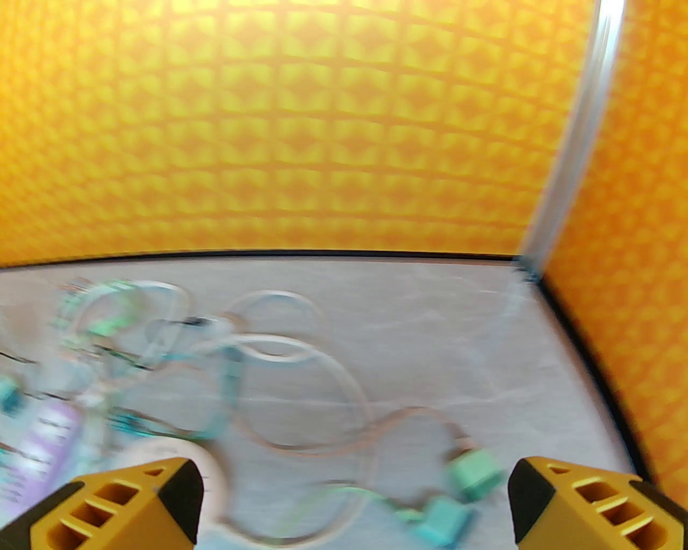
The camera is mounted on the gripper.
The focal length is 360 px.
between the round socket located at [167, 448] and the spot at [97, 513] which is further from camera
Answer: The round socket located at [167, 448].
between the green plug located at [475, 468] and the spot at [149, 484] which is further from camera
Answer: The green plug located at [475, 468].
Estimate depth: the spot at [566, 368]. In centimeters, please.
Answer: Approximately 42.3 centimeters.
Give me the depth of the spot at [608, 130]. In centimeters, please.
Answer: Approximately 39.2 centimeters.
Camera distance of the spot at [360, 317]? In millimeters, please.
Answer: Approximately 459 millimeters.
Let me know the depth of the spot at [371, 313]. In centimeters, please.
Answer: Approximately 46.5 centimeters.
